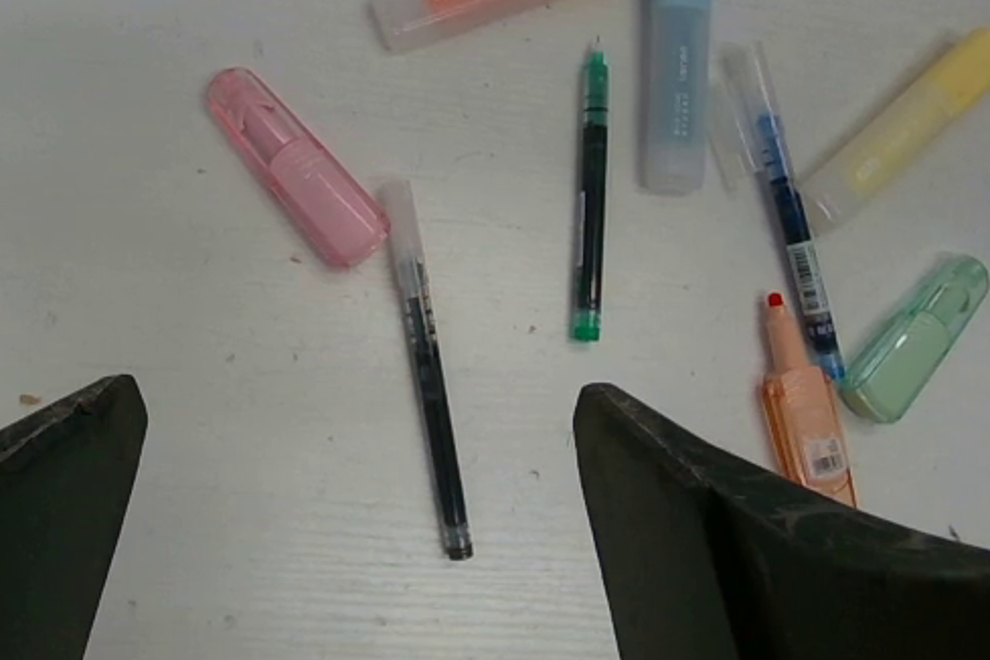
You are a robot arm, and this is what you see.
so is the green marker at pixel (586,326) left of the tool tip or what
No.

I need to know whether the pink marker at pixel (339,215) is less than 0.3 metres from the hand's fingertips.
Yes.

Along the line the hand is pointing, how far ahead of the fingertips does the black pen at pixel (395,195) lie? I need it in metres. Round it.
0.14 metres.

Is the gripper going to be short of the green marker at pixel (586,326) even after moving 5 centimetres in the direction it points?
Yes.

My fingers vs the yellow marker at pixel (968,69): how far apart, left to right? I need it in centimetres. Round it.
Right: 25 centimetres.

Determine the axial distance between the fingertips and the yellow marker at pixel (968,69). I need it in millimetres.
210 millimetres.

